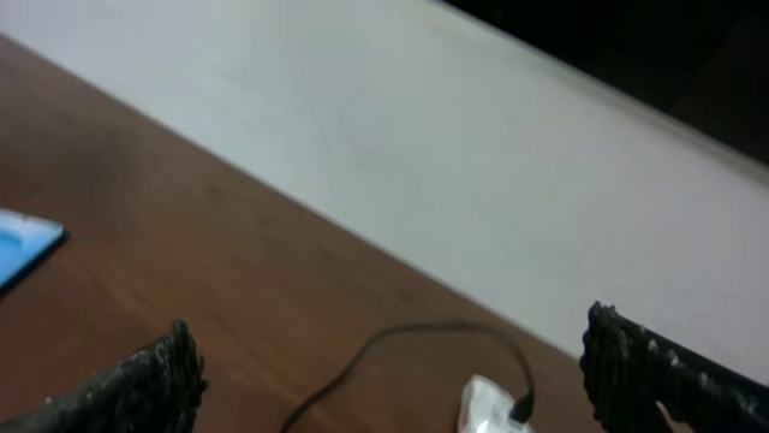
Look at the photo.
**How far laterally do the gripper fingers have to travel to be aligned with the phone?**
Left by 34.6 cm

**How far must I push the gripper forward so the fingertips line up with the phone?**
~26.4 cm

